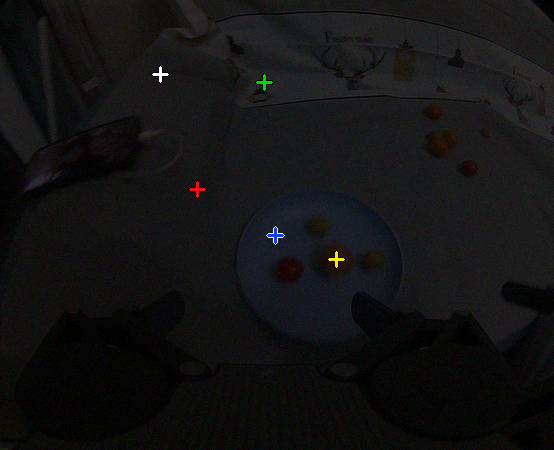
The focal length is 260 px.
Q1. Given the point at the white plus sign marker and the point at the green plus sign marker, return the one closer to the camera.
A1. The point at the white plus sign marker.

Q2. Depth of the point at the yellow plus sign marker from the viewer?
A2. Approximately 11.2 inches.

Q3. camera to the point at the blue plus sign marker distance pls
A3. Approximately 12.9 inches.

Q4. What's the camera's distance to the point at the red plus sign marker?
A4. Approximately 12.0 inches.

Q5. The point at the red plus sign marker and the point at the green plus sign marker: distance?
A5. Approximately 15.9 inches.

